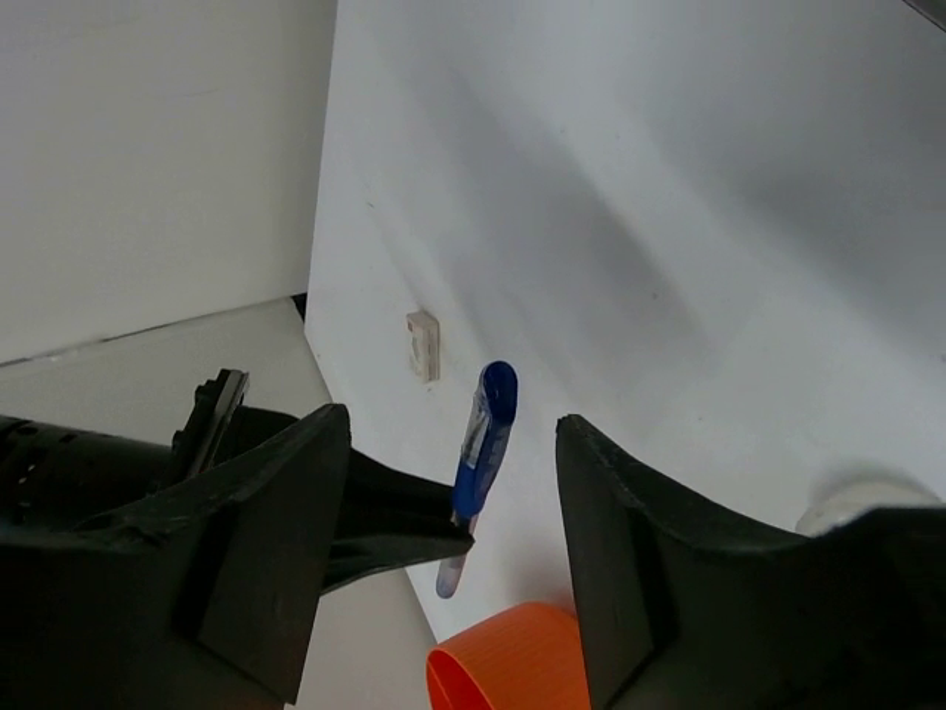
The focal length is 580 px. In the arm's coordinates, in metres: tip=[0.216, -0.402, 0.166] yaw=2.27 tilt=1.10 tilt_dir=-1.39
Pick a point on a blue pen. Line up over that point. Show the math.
Blue pen: at (497, 392)
Where the gripper would land: (799, 324)
Gap right in the image ≈ 0.015 m (measured parallel to the ground, though from here the point appears left of the landing spot)
Gap up in the image ≈ 0.016 m (measured parallel to the ground, though from here the point appears below the landing spot)
Image right, in the arm's axes = (cos(yaw), sin(yaw)) = (cos(2.27), sin(2.27)) = (-0.644, 0.765)
Image up, in the arm's axes = (-sin(yaw), cos(yaw)) = (-0.765, -0.644)
Move = gap right · image right + gap up · image up = 0.015 · (-0.644, 0.765) + 0.016 · (-0.765, -0.644) = (-0.022, 0.001) m
Goal = tip + move = (0.216, -0.402) + (-0.022, 0.001) = (0.194, -0.401) m
Length of the move = √((-0.022)² + 0.001²) = 0.022 m
Lined up before the move (within 0.02 m)? 0.022 ≥ 0.02, so no
